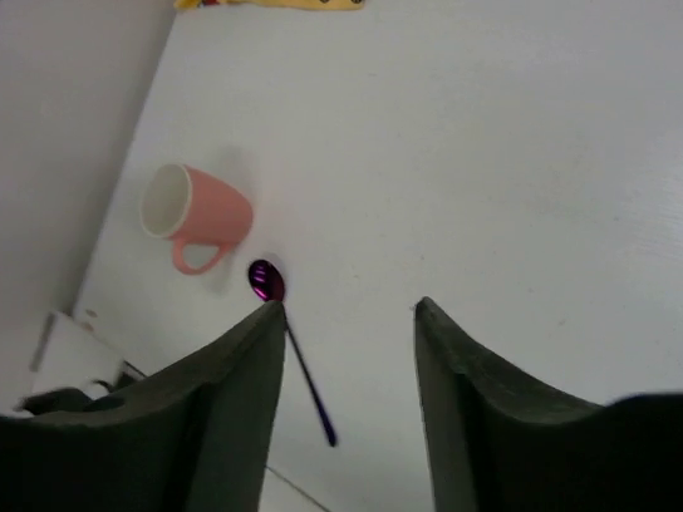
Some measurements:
Operator: Compute the depth of the surface at x=426, y=501 in camera coordinates. Measure in cm.
Robot: about 41.7 centimeters
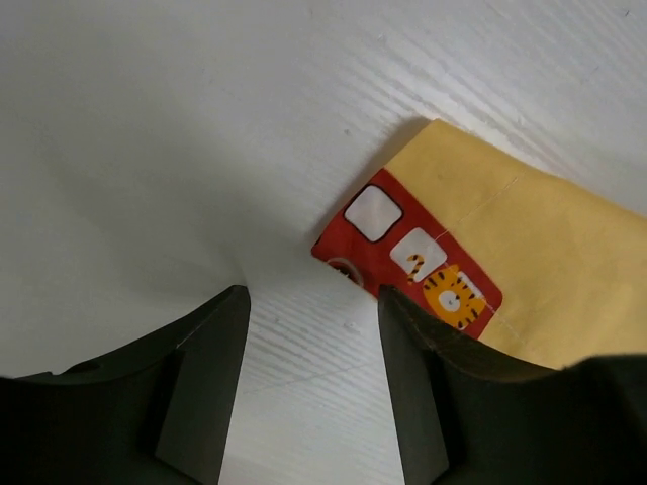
Operator: Compute the depth of the surface at x=308, y=377 in camera coordinates. Measure in cm.
Robot: about 16.3 centimeters
